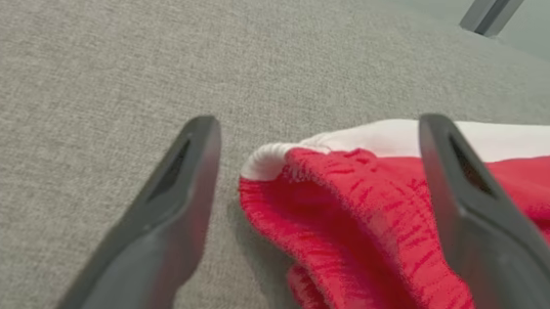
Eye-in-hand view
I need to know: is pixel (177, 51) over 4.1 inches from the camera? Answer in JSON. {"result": true}
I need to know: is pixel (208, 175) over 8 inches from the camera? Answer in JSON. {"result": false}
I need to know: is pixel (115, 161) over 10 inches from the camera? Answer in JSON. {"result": false}
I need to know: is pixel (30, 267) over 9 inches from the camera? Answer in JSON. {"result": false}
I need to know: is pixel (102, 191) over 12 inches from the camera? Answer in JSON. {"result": false}
